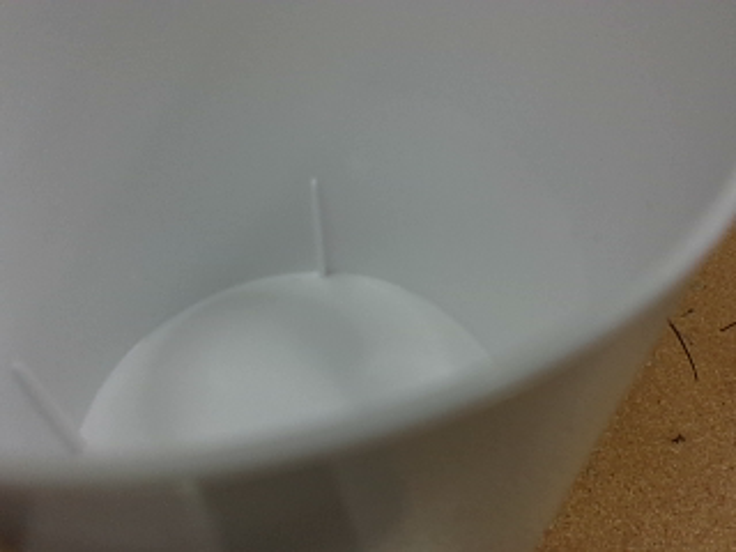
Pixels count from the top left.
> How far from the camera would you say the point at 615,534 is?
Maybe 37.6 centimetres.
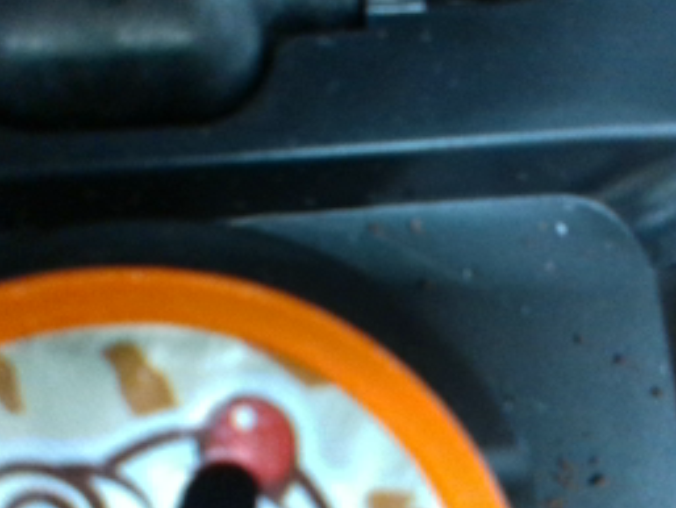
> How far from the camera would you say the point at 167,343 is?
Maybe 4.8 centimetres.
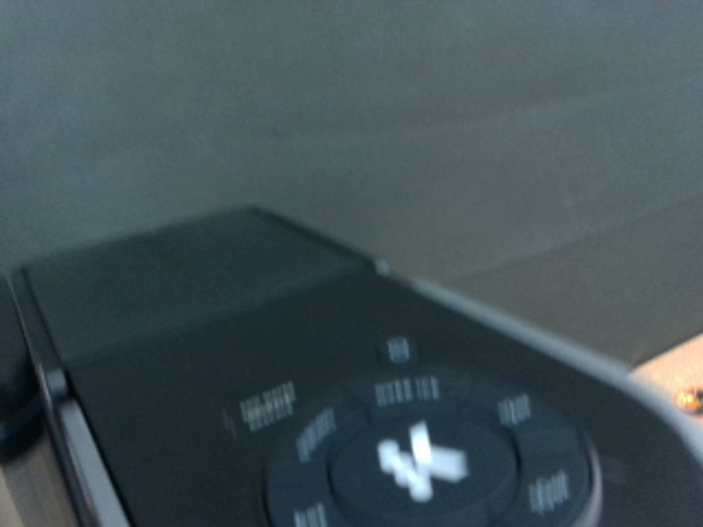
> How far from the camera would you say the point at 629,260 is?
Maybe 64.3 centimetres.
